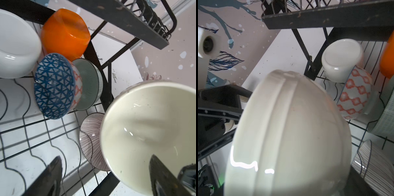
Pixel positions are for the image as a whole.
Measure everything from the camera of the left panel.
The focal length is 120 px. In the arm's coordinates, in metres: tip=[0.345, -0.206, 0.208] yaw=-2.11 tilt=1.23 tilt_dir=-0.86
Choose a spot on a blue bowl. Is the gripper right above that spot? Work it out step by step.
Blue bowl: pixel (53, 85)
Going straight down, the gripper lands at: (26, 177)
Error right in the image ≈ -0.007 m (as if seen from straight overhead; perspective puts the point's pixel right of the landing spot)
Error up in the image ≈ 0.162 m
Image right, in the arm's axes = (cos(yaw), sin(yaw)) = (cos(-2.11), sin(-2.11)) = (-0.513, -0.858)
Image up, in the arm's axes = (-sin(yaw), cos(yaw)) = (0.858, -0.513)
Move = error right × image right + error up × image up = -0.007 × (-0.513, -0.858) + 0.162 × (0.858, -0.513) = (0.143, -0.077) m
Goal = tip + move = (0.345, -0.206) + (0.143, -0.077) = (0.488, -0.283) m
Distance to move = √(0.143² + (-0.077)²) = 0.162 m
Lined up (within 0.02 m)? 0.162 ≥ 0.02, so no
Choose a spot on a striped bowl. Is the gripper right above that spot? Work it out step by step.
Striped bowl: pixel (89, 135)
Going straight down, the gripper lands at: (26, 177)
Error right in the image ≈ 0.107 m
Error up in the image ≈ 0.083 m
Image right, in the arm's axes = (cos(yaw), sin(yaw)) = (cos(-2.11), sin(-2.11)) = (-0.513, -0.858)
Image up, in the arm's axes = (-sin(yaw), cos(yaw)) = (0.858, -0.513)
Move = error right × image right + error up × image up = 0.107 × (-0.513, -0.858) + 0.083 × (0.858, -0.513) = (0.016, -0.134) m
Goal = tip + move = (0.345, -0.206) + (0.016, -0.134) = (0.361, -0.340) m
Distance to move = √(0.016² + (-0.134)²) = 0.135 m
Lined up (within 0.02 m)? 0.135 ≥ 0.02, so no
